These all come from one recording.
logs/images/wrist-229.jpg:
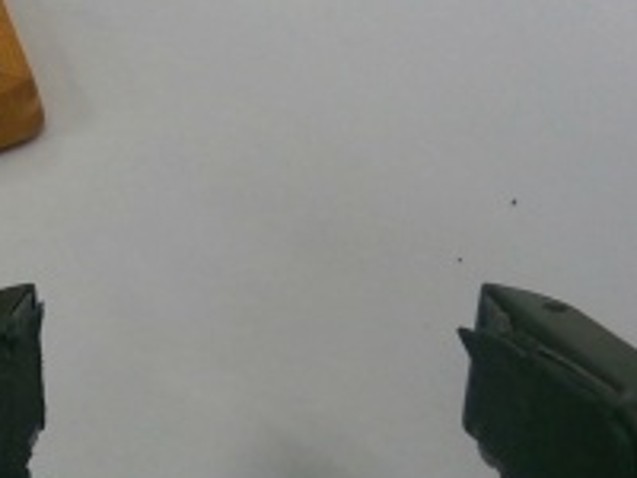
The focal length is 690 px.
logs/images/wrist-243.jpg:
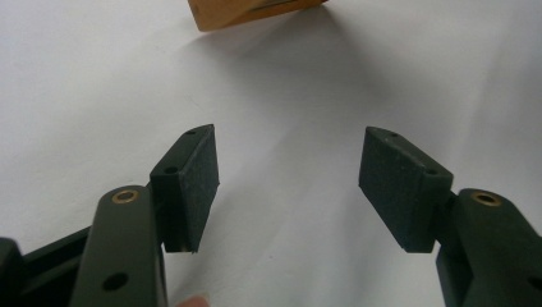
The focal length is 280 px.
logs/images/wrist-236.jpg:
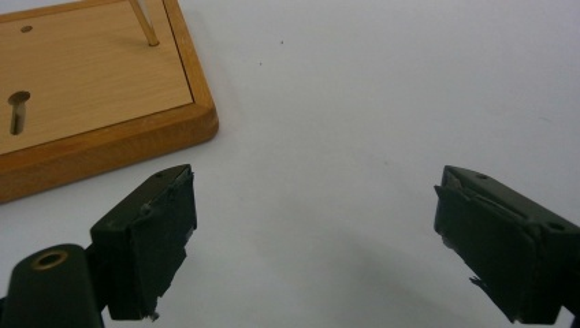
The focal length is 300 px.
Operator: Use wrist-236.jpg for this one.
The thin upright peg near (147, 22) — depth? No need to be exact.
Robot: That's 0.15 metres.
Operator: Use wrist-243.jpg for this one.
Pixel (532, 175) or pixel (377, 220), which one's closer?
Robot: Looks like pixel (377, 220).
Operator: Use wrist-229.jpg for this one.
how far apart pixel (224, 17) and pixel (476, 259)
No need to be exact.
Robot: roughly 0.13 metres
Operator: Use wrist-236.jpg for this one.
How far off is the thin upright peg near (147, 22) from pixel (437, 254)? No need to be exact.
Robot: Around 0.18 metres.
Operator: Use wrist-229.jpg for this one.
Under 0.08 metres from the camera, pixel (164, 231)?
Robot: no
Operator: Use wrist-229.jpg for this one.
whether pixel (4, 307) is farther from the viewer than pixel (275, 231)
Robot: no
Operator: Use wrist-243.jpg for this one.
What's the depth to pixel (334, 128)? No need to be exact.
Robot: About 0.16 metres.
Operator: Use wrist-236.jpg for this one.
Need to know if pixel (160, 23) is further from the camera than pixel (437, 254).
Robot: yes
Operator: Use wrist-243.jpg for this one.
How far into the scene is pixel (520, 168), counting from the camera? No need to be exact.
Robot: I'd say 0.18 metres.
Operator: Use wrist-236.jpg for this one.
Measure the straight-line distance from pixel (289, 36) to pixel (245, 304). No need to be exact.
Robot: 0.17 metres
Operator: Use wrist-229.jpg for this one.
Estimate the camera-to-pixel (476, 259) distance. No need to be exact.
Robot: About 0.18 metres from the camera.
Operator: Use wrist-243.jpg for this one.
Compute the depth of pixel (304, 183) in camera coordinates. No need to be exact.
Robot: 0.14 metres from the camera.
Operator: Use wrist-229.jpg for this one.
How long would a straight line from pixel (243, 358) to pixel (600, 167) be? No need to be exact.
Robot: 0.11 metres or so.
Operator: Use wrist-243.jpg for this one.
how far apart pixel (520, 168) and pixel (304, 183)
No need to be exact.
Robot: About 0.15 metres.
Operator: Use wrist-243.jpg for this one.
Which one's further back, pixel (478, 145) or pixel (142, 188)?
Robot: Pixel (478, 145).
